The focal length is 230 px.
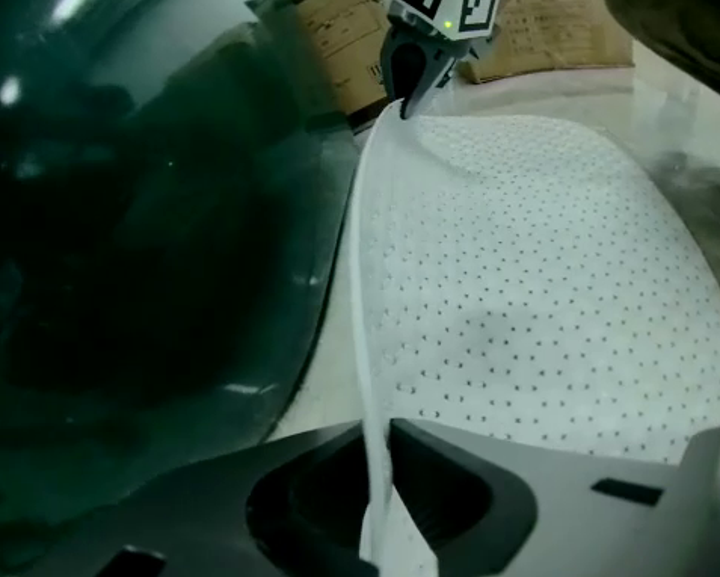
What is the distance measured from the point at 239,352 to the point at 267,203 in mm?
156

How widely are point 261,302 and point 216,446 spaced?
0.151 meters

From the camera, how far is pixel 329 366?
0.827 feet

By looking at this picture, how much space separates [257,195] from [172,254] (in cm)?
10.9

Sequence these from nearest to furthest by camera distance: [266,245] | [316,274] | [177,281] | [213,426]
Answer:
[177,281] → [213,426] → [266,245] → [316,274]

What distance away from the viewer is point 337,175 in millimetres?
407

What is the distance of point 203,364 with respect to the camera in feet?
0.536

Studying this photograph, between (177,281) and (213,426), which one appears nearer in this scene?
(177,281)

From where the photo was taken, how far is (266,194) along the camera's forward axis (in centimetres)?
23.5

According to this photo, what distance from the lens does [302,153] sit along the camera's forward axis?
30.7 centimetres

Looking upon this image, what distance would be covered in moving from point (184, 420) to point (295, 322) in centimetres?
14.5

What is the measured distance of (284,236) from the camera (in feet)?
0.844

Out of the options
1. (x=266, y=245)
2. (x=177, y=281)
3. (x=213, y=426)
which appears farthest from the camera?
(x=266, y=245)

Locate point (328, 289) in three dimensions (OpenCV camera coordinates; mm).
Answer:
(-45, 1, 327)

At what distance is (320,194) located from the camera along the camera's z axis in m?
0.342

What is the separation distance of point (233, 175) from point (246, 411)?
231 mm

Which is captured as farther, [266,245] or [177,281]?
[266,245]

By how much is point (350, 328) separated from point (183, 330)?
0.553 ft

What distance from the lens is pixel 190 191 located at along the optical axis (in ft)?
0.523

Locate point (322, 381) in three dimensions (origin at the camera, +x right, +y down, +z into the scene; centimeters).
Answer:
(-4.4, 10.4, 24.6)

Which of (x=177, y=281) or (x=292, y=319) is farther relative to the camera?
(x=292, y=319)

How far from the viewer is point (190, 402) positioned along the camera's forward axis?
0.151 m

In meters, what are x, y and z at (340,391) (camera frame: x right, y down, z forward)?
(-0.022, 0.108, 0.226)
